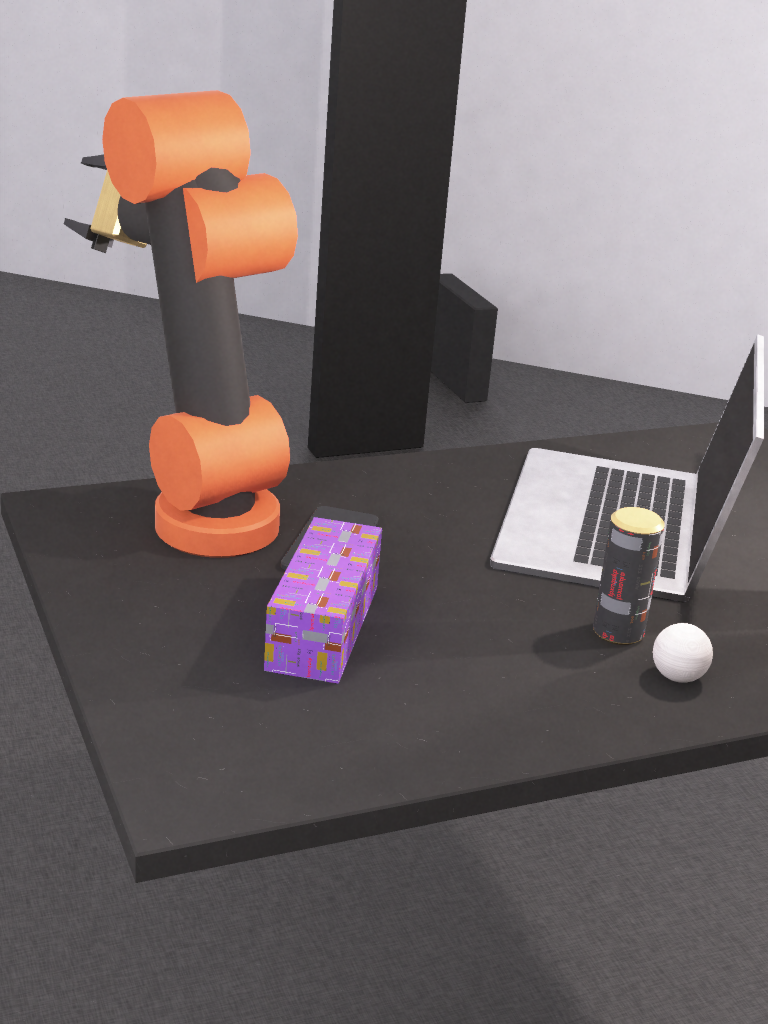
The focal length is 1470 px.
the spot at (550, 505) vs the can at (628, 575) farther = The spot at (550, 505)
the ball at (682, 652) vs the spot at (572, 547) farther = The spot at (572, 547)
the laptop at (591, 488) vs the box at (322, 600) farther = The laptop
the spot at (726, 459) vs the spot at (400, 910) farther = The spot at (400, 910)
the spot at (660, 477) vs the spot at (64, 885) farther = The spot at (64, 885)
